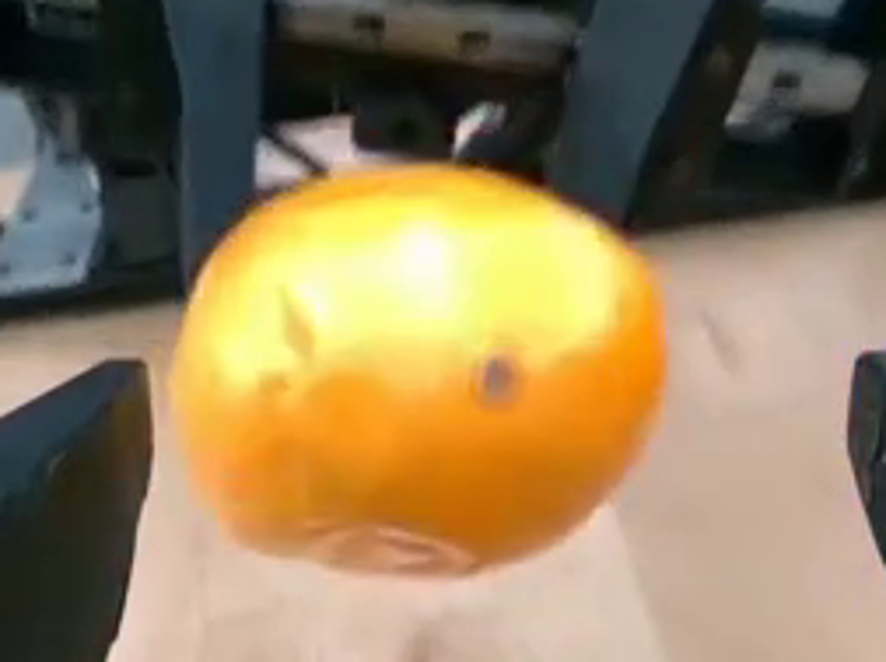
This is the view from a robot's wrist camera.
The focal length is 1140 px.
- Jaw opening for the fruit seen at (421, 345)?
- Maybe 5.4 cm.
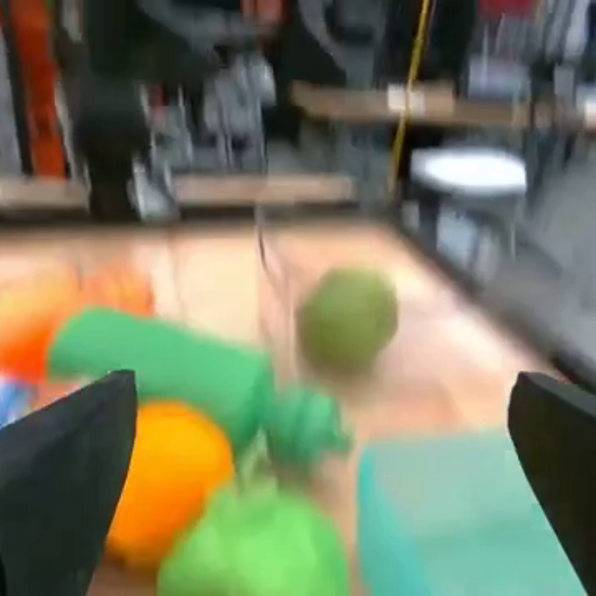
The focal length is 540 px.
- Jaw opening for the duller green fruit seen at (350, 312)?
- Maybe 7.4 cm.
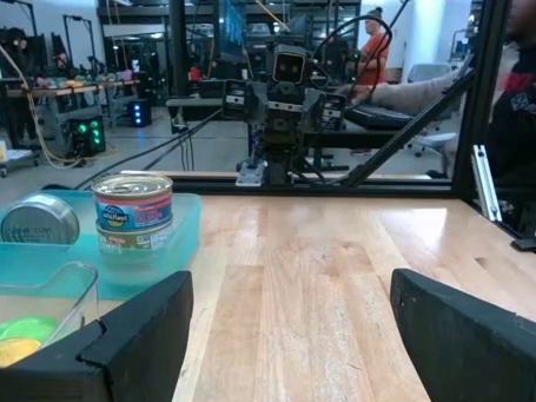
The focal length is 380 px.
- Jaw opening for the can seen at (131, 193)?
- Maybe 8.0 cm.
